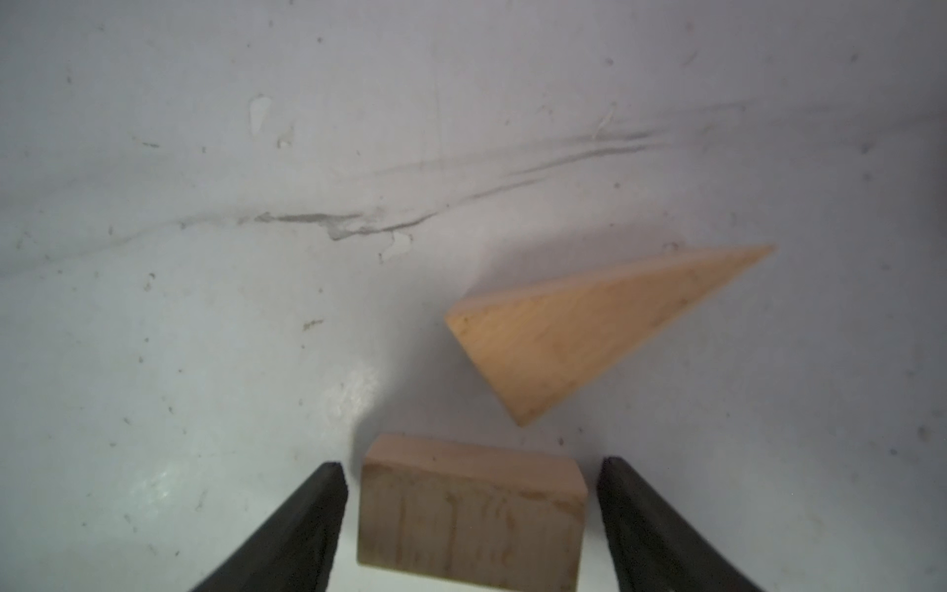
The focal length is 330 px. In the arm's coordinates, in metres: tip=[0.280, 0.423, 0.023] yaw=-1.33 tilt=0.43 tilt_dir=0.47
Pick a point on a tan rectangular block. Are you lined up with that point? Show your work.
Tan rectangular block: at (475, 514)
Spot straight below the gripper: (470, 480)
Error right in the image ≈ 0.002 m
Error up in the image ≈ -0.004 m
Image right, in the arm's axes = (cos(yaw), sin(yaw)) = (cos(-1.33), sin(-1.33)) = (0.238, -0.971)
Image up, in the arm's axes = (-sin(yaw), cos(yaw)) = (0.971, 0.238)
Move = error right * image right + error up * image up = 0.002 * (0.238, -0.971) + (-0.004) * (0.971, 0.238) = (-0.003, -0.003) m
Target = tip + move = (0.280, 0.423) + (-0.003, -0.003) = (0.277, 0.420) m
Length of the move = sqrt((-0.003)^2 + (-0.003)^2) = 0.004 m
Lined up (within 0.02 m)? 0.004 < 0.02, so yes
